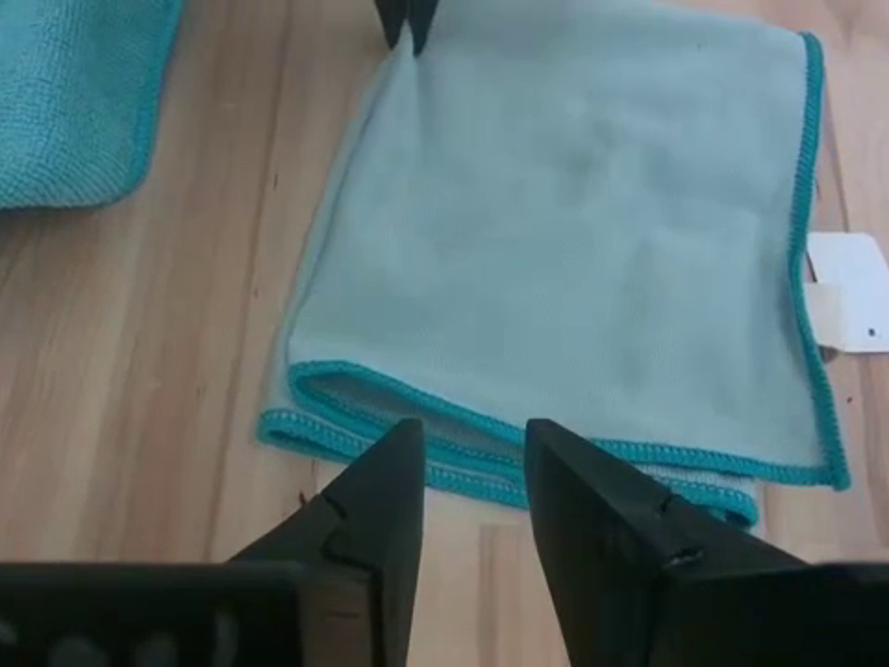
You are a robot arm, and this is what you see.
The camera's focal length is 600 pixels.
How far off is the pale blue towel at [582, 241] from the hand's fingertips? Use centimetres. 12.6
